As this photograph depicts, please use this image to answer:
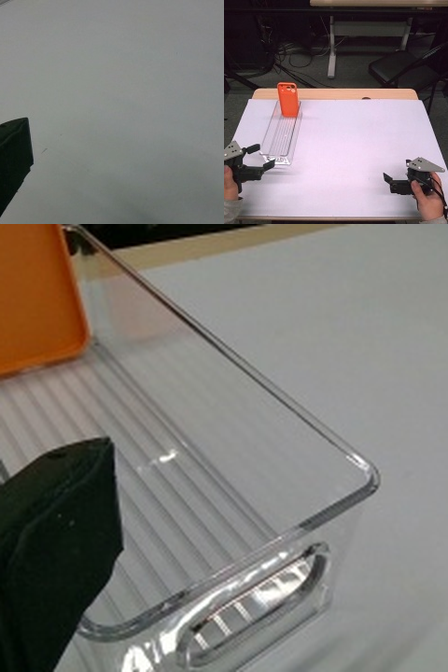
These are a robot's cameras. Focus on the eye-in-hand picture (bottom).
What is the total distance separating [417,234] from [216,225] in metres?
0.663

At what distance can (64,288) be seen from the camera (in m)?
0.311

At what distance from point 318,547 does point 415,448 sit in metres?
0.153

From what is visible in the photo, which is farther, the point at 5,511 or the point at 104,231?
the point at 104,231

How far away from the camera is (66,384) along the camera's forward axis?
308mm

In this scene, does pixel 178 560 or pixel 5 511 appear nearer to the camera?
pixel 5 511

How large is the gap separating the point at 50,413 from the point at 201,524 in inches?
4.53

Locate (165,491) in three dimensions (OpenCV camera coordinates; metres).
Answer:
(-0.027, 0.021, 0.246)

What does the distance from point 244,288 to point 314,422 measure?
0.281 metres

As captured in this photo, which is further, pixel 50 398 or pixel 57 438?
pixel 50 398

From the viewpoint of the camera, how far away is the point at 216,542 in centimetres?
22.3

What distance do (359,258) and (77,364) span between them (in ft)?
1.041

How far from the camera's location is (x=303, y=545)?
144 mm

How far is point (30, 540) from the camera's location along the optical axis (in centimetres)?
7.0

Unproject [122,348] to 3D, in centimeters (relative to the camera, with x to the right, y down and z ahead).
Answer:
(-6.5, -6.6, 34.1)

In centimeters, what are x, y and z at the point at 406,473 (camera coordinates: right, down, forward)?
(10.2, 1.4, 26.1)

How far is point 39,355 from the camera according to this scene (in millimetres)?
318

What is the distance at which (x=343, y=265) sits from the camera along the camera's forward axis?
476 mm

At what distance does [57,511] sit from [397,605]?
0.550 feet

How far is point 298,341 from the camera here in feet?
1.186

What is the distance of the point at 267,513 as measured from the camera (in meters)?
0.236

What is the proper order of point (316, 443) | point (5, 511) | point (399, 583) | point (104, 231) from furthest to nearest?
point (104, 231)
point (399, 583)
point (316, 443)
point (5, 511)

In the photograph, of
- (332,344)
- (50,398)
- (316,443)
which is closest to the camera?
(316,443)
